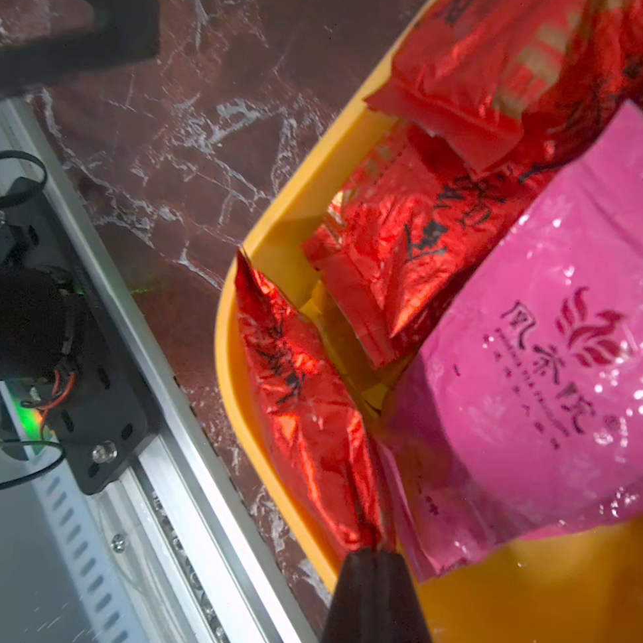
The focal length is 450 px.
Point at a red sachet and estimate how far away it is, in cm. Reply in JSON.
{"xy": [321, 446], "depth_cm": 10.7}
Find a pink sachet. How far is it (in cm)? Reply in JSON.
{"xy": [626, 332], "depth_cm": 8.5}
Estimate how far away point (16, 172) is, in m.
0.32
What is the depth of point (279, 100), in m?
0.23
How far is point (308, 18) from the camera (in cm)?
22.8
